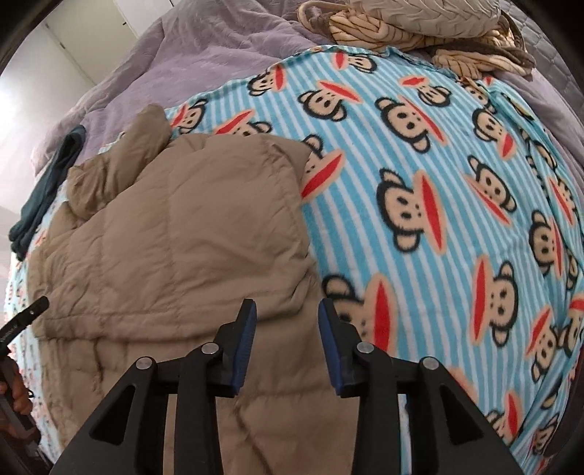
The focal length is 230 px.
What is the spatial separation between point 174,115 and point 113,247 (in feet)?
0.848

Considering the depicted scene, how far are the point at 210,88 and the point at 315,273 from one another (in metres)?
0.377

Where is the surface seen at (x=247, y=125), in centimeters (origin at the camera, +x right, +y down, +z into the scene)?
(-5.1, -16.0, 26.0)

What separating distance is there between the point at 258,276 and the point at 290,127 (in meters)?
0.190

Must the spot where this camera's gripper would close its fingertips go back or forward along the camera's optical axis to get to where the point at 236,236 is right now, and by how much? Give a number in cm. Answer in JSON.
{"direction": "forward", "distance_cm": 2.7}

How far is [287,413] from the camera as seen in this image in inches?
4.72

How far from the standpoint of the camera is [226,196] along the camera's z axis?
16.9 centimetres

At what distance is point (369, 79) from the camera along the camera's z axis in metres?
0.229

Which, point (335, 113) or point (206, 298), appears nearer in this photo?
point (206, 298)

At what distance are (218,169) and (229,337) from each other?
14.8 cm

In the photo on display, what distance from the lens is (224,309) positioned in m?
0.143

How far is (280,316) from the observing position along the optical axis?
14.3 centimetres

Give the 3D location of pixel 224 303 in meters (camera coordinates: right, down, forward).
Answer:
(-0.041, 0.036, 0.144)

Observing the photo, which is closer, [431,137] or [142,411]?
[142,411]

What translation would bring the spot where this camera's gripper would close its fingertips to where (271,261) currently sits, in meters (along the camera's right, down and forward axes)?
(-0.011, -0.028, 0.025)

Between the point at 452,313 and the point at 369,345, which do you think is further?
the point at 452,313

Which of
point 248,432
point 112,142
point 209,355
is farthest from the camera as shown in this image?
point 112,142

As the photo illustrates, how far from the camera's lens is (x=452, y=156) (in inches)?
7.07

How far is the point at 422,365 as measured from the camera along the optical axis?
6.3cm

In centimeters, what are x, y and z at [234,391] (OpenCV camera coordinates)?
(-1.8, 4.8, 6.3)

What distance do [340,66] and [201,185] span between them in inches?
10.73

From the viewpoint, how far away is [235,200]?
0.168 meters

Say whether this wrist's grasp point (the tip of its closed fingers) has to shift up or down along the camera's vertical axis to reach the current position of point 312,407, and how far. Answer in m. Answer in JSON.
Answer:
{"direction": "down", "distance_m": 0.067}

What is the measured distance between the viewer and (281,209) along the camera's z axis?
0.543 feet

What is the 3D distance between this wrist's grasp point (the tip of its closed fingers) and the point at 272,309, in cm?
1.7

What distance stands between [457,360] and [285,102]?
1.148 feet

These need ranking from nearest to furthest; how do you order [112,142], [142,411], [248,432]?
[142,411]
[248,432]
[112,142]
